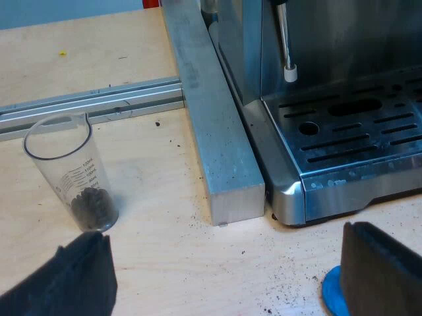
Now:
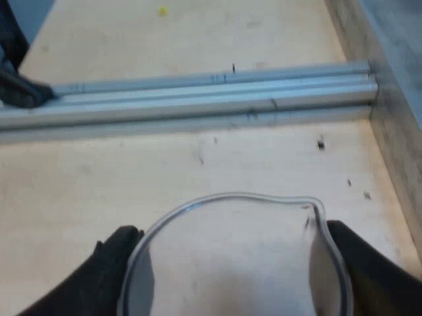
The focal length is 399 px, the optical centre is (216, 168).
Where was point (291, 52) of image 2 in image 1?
[145, 73]
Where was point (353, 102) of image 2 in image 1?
[172, 98]
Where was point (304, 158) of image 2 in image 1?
[148, 132]
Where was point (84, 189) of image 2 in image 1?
[22, 164]
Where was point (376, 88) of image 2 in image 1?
[180, 90]
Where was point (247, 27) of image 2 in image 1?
[119, 60]
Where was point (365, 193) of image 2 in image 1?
[178, 145]
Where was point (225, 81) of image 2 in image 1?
[99, 94]
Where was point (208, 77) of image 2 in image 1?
[89, 93]
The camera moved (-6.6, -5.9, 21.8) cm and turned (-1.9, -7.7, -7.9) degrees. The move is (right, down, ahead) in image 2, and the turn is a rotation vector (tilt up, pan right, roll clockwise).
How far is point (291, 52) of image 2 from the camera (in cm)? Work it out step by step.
Same point in image 1: (145, 73)
Lens distortion: small
With the camera's turn undone = (145, 73) rotated by (1.9, 7.7, 7.9) degrees = (213, 55)
Parallax in x = 213 - 291 = -78 px
Pixels from centre = 213 - 216 = -3 px
Depth = (focal length * move right - pixels from centre * move ahead) / parallax = (399 * (-6.6) - (-3) * 21.8) / (-78) = (-2633.4 - (-65.4)) / (-78) = -2568 / (-78) = 32.9 cm
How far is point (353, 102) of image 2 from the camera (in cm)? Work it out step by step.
Same point in image 1: (172, 98)
Lens distortion: small
With the camera's turn undone = (172, 98) rotated by (1.9, 7.7, 7.9) degrees = (236, 83)
Parallax in x = 236 - 353 = -117 px
Pixels from centre = 236 - 216 = 20 px
Depth = (focal length * move right - pixels from centre * move ahead) / parallax = (399 * (-6.6) - 20 * 21.8) / (-117) = (-2633.4 - 436) / (-117) = -3069.4 / (-117) = 26.2 cm
